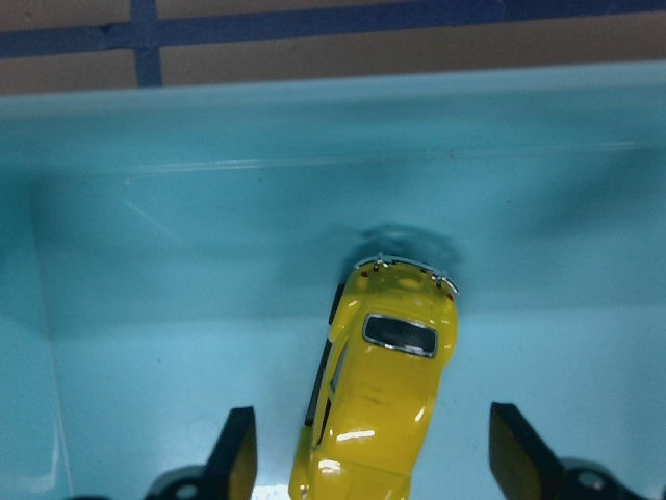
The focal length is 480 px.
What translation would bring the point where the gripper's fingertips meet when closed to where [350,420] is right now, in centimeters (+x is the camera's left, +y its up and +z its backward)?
(0.7, 0.0, -0.6)

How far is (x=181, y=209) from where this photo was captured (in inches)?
7.45

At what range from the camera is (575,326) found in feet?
0.637

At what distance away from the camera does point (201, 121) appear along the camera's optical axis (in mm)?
144

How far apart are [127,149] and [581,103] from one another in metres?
0.159

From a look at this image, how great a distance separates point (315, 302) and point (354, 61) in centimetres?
9.5

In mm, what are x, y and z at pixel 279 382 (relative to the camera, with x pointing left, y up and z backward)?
(25, -57, -203)

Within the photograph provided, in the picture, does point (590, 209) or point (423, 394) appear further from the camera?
point (590, 209)

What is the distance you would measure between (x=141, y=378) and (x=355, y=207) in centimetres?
11.6

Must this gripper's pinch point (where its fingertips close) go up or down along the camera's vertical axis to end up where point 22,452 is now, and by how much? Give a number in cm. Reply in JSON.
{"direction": "down", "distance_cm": 2.3}

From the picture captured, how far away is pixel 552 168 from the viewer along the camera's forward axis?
18.2 cm

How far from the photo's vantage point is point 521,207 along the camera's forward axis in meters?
0.185

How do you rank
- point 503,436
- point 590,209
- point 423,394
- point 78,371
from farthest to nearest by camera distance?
point 78,371, point 590,209, point 423,394, point 503,436

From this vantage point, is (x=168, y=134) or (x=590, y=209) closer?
(x=168, y=134)

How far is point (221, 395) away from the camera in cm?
20.5

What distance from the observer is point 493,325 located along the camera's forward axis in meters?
0.195

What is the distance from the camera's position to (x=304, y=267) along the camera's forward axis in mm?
192

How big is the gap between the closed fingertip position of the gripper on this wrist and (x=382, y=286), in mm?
47

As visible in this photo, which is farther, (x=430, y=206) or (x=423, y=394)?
(x=430, y=206)

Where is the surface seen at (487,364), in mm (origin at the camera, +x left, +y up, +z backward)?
(-61, -48, -198)

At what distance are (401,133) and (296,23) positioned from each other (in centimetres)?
6.3

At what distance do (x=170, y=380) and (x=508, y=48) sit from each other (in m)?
0.191

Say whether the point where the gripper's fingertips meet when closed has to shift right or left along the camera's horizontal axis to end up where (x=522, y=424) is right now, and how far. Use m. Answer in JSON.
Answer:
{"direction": "right", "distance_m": 0.041}

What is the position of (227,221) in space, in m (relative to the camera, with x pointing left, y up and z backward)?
(0.044, 0.010, -0.189)

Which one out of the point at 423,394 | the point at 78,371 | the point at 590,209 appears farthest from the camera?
the point at 78,371

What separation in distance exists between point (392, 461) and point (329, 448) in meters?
0.023

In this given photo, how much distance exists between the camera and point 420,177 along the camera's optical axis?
0.184 metres
